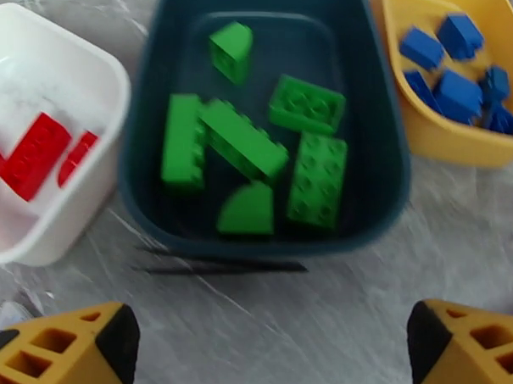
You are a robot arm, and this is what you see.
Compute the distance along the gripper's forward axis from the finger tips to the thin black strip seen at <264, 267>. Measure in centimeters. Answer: 10.4 cm more.
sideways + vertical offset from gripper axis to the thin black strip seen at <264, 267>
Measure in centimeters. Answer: It's 1.0 cm left and 8.6 cm down.
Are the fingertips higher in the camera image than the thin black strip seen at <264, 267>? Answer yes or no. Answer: No.
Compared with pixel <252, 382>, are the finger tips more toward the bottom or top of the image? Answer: The finger tips are closer to the top edge than pixel <252, 382>.
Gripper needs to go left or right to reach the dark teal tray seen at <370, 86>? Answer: Right, judging by the image.
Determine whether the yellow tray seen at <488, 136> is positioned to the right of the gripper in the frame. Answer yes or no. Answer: yes
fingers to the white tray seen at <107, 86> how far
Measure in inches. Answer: Around 8.4 in, I'd say.
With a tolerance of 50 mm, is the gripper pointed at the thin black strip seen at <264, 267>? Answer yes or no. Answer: no
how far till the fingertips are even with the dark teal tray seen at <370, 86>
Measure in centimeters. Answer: Roughly 18.0 cm ahead of the tips.
